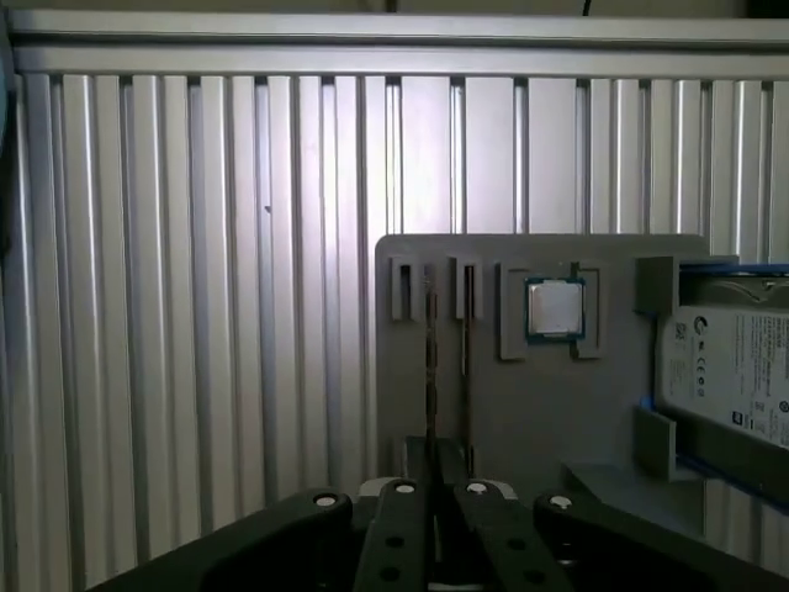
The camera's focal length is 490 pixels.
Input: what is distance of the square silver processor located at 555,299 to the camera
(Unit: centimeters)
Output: About 28.3 cm
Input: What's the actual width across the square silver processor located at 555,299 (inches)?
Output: About 1.3 in
